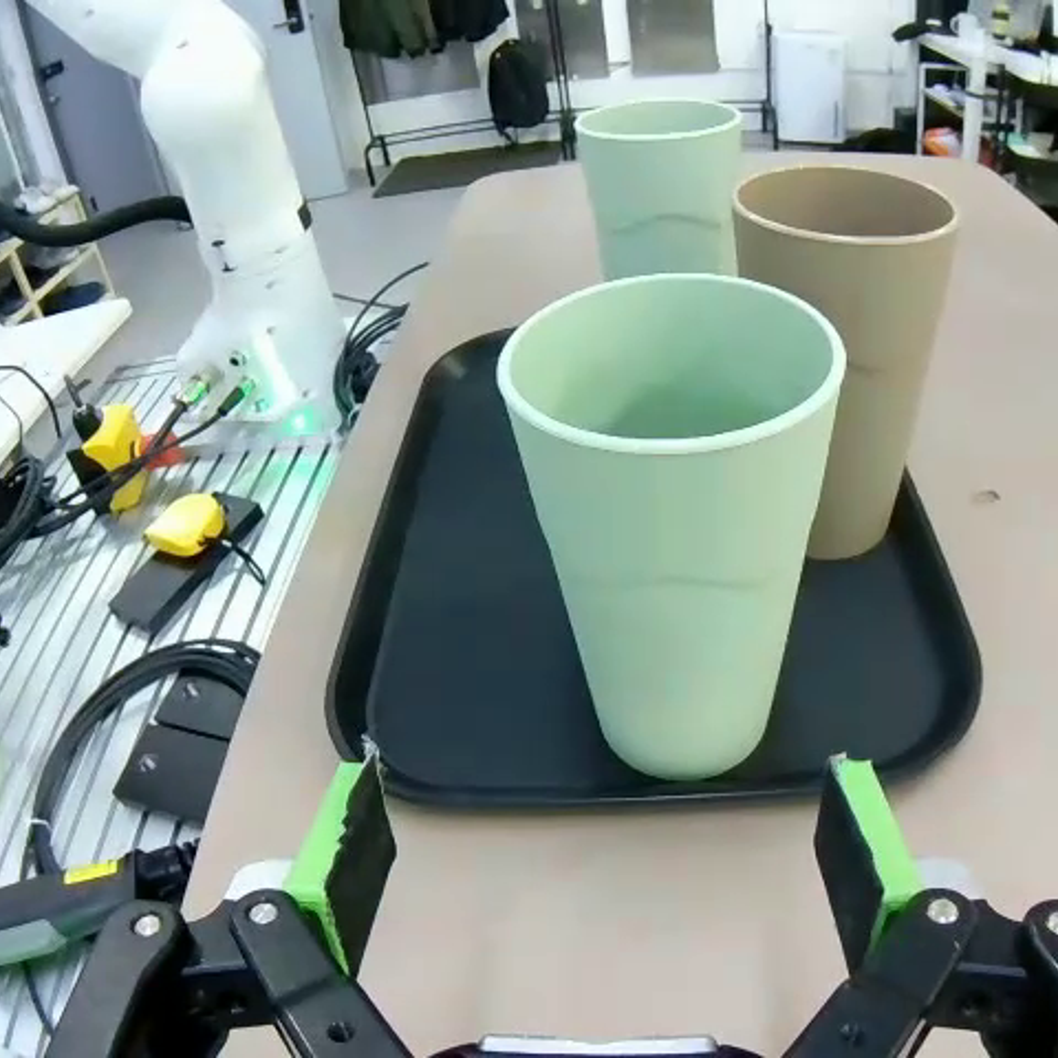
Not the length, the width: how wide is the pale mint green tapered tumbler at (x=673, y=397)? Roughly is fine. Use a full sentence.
To fit around the pale mint green tapered tumbler at (x=673, y=397), the fingers should spread 7 cm.

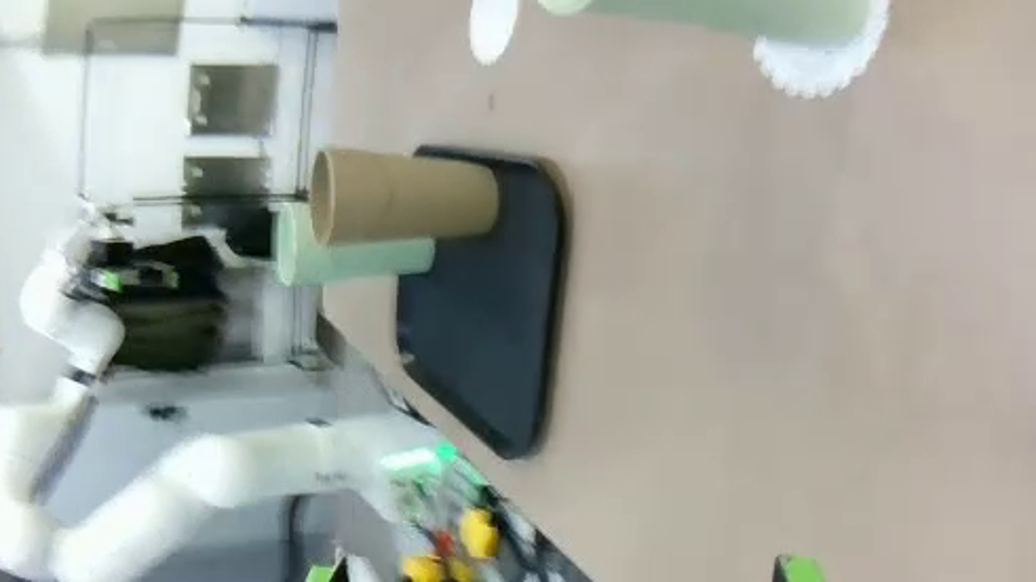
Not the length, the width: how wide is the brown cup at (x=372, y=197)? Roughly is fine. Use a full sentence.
To fit around the brown cup at (x=372, y=197), the fingers should spread 7 cm.

